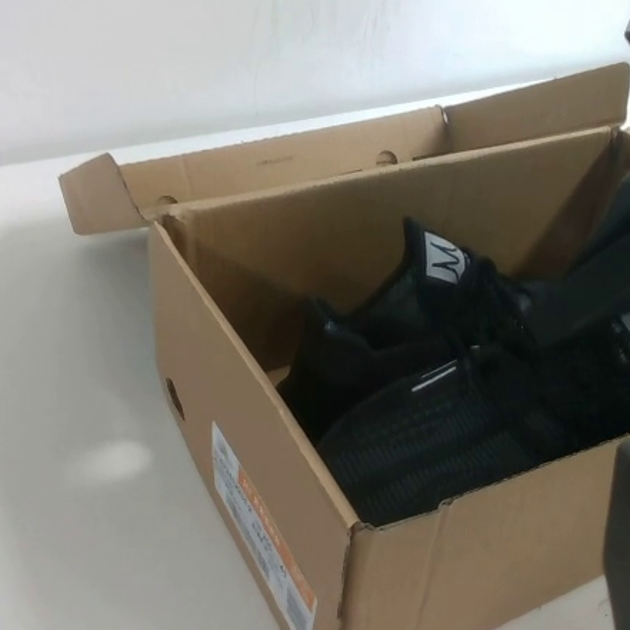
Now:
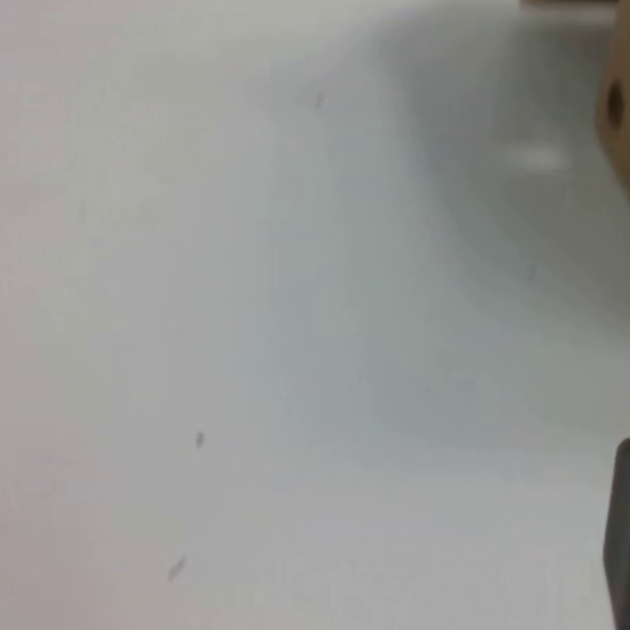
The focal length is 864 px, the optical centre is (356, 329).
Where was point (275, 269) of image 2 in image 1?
out of view
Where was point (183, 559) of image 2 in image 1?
out of view
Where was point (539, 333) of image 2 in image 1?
out of view
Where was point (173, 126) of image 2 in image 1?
out of view
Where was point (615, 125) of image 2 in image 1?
[179, 412]
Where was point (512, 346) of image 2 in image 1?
out of view
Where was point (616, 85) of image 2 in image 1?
[170, 382]
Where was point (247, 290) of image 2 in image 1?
out of view
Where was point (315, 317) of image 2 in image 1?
out of view
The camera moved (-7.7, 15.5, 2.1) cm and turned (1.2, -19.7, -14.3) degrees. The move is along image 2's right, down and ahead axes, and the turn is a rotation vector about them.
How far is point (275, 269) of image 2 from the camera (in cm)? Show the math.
Match in image 1: out of view, so can't triangulate
Estimated depth ≈ 36.9 cm
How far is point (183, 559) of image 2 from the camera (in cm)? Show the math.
Match in image 1: out of view, so can't triangulate
Estimated depth ≈ 25.8 cm
